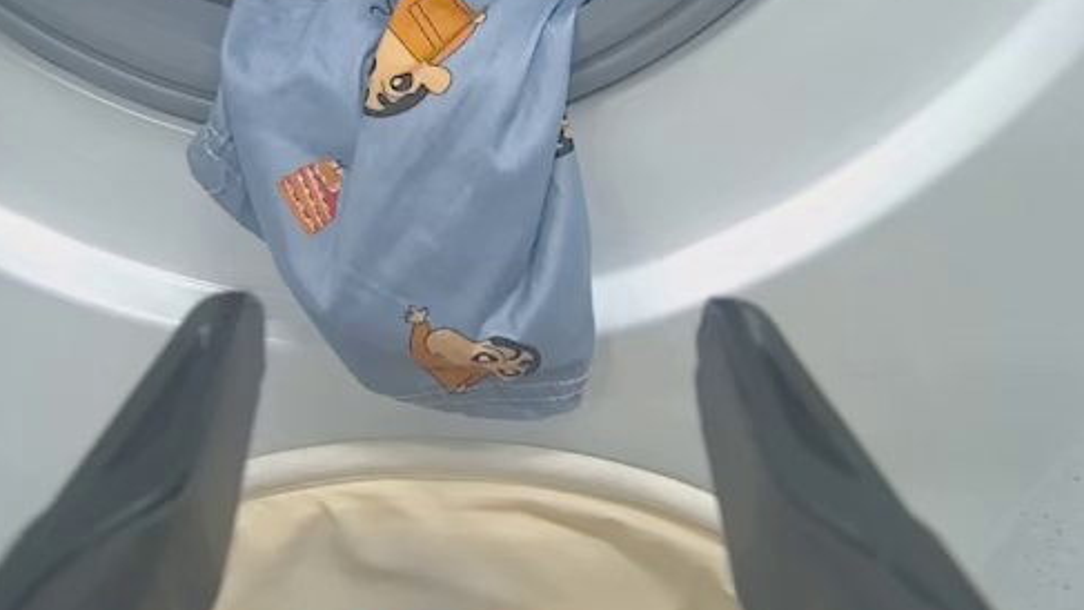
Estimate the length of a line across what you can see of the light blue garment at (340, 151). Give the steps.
Real span: about 11.9 cm
Endpoints: (192, 145), (575, 161)
Span in pixels = sqrt((575 - 192)^2 + (161 - 145)^2) = 383 px
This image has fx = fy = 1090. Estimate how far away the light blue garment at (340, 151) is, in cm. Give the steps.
Distance = focal length * real span / span in pixels = 1090 * 11.9 / 383 = 33.9 cm
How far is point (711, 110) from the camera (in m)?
0.338
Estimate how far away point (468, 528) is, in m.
0.405
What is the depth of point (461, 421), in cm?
40.1
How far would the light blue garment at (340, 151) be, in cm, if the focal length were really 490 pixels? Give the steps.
Distance = focal length * real span / span in pixels = 490 * 11.9 / 383 = 15.2 cm
